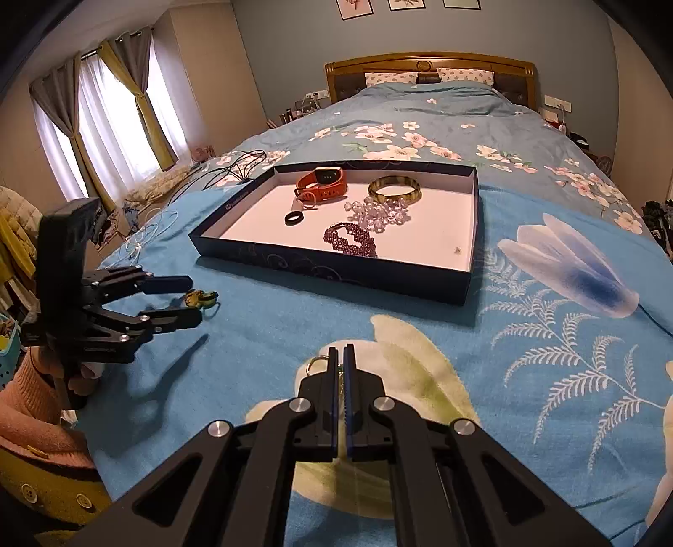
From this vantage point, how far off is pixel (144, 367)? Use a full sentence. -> Seen from the camera, pixel (144, 367) lies at a depth of 18.3 centimetres.
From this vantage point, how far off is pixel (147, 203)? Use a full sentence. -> Seen from the camera, pixel (147, 203) lies at a depth of 163.3 centimetres.
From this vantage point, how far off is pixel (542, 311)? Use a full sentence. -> Seen from the camera, pixel (542, 311) lies at a depth of 14.3 centimetres.
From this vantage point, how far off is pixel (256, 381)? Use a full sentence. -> Seen from the camera, pixel (256, 381) lies at a depth of 15.9 centimetres.
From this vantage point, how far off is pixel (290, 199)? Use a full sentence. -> Seen from the camera, pixel (290, 199) lies at a depth of 33.0 centimetres.
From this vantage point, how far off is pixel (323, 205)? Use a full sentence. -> Seen from the camera, pixel (323, 205) lies at a depth of 29.6 centimetres.
